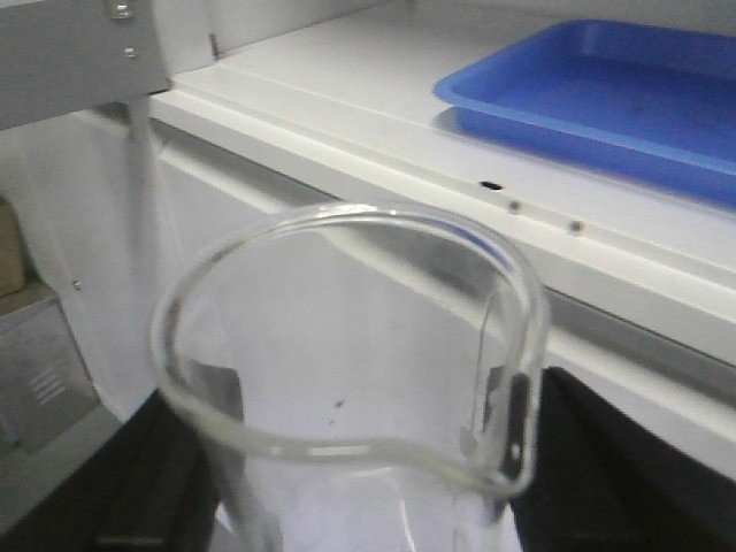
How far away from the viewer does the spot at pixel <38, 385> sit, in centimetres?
120.9 cm
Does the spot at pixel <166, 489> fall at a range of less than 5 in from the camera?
yes
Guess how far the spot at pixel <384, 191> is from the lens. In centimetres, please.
40.2 cm
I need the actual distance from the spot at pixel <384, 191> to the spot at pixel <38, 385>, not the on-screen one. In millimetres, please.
1119 mm
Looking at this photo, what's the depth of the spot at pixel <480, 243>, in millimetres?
119 mm
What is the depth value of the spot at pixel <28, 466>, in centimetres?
128.6 cm
